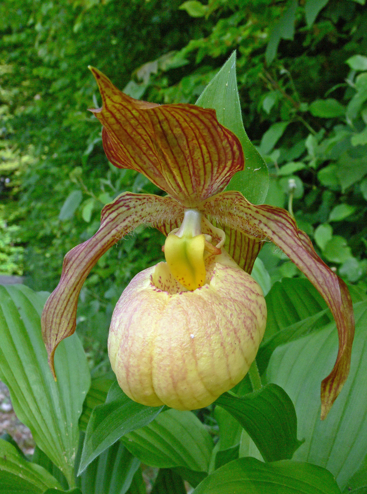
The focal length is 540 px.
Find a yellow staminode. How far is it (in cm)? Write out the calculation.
Pixel: (187, 251)
Edge pixels: (187, 210), (187, 289)
Apparent span = 289 − 210 = 79 px
Physical span ≈ 2.5 cm
Distance = focal length × physical span ÷ apparent span = 540 × 2.5 ÷ 79 = 17.1 cm
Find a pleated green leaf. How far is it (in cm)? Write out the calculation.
Pixel: (233, 121)
Edge pixels: (218, 72), (258, 202)
Apparent span = √((258 − 218)² + (202 − 72)²) = 136 px
Physical span ≈ 4.3 cm
Distance = focal length × physical span ÷ apparent span = 540 × 4.3 ÷ 136 = 17.1 cm
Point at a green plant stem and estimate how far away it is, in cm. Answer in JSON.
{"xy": [254, 376], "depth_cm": 17.1}
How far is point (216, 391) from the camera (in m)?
0.145
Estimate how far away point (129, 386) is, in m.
0.146
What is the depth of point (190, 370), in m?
0.142
